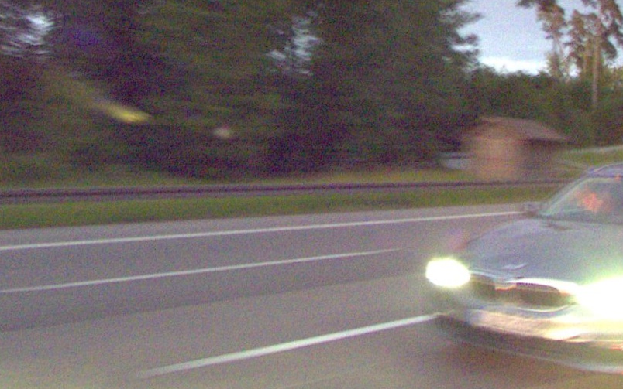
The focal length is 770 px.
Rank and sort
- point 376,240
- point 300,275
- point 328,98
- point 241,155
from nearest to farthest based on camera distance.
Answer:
point 300,275
point 376,240
point 241,155
point 328,98

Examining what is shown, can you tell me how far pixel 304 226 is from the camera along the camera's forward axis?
16603 millimetres

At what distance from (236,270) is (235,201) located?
423 inches

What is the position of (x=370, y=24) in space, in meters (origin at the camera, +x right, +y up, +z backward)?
(3.30, 9.20, -42.89)

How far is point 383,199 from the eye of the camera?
24471mm

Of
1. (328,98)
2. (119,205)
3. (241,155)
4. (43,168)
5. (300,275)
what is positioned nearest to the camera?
(300,275)

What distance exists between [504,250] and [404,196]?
788 inches

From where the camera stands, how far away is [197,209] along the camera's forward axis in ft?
63.9

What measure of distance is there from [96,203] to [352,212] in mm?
6825

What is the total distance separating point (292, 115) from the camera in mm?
51735

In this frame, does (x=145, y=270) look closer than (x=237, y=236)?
Yes

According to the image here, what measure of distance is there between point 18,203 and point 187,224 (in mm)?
3585

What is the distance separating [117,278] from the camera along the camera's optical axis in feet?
30.4

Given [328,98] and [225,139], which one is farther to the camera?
[328,98]

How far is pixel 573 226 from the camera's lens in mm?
6153

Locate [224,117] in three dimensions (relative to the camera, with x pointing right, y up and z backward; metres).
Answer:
(-3.76, 3.21, -32.77)

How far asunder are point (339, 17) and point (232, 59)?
8801 millimetres

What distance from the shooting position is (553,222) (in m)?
6.52

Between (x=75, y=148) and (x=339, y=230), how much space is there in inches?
672

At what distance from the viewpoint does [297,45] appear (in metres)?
41.2

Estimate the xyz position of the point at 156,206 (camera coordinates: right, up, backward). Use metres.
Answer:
(-3.97, -0.31, -19.50)

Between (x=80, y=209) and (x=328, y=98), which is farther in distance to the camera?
(x=328, y=98)

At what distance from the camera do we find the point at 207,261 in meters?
10.9
